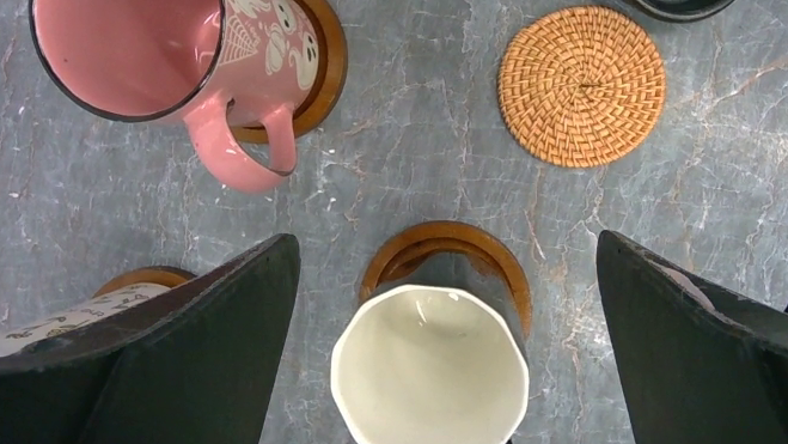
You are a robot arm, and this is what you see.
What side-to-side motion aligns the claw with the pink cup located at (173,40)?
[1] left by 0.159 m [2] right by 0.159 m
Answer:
1
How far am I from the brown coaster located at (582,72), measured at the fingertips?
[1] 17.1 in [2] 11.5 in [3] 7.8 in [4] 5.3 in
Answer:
3
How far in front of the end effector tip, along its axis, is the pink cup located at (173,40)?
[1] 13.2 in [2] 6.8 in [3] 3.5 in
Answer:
2
